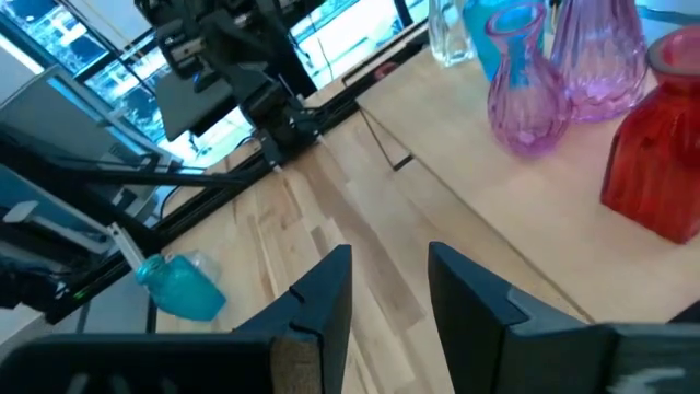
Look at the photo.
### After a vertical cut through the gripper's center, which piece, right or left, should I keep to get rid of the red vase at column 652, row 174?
left

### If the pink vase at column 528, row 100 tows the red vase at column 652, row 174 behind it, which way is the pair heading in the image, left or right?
left

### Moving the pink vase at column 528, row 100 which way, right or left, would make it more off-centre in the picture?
right

